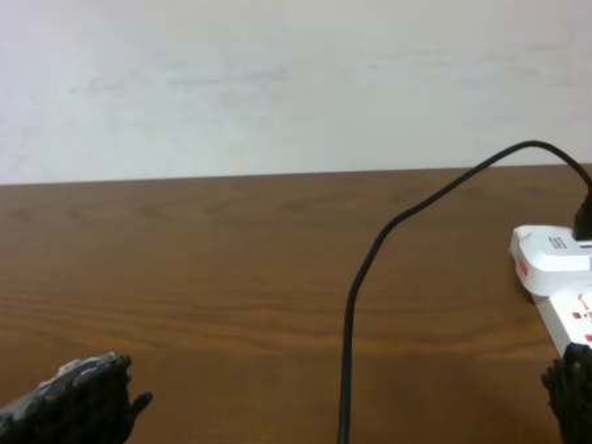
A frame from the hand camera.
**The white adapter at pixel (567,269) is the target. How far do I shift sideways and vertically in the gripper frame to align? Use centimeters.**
right: 17.2 centimeters, then down: 8.1 centimeters

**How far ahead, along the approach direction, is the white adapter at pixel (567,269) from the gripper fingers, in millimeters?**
around 202 millimeters

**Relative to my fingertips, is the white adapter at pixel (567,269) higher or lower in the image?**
higher

